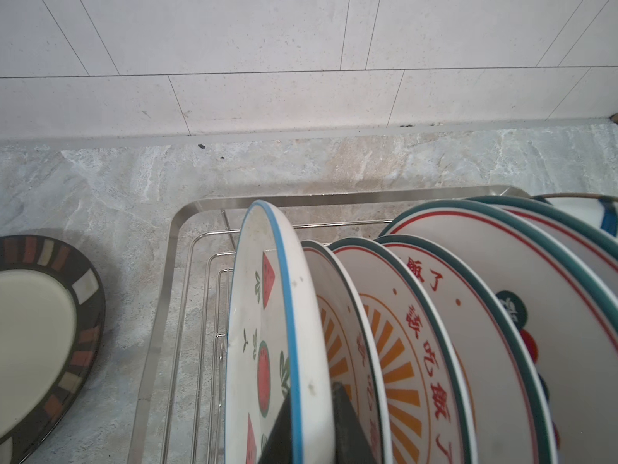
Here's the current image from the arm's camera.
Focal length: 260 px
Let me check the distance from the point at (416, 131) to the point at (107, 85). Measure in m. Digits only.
0.443

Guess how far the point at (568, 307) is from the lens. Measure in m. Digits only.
0.105

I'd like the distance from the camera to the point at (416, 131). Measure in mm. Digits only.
432

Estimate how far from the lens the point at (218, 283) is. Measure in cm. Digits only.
29.2

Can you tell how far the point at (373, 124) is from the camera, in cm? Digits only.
45.0

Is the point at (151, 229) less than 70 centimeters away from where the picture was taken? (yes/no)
Yes

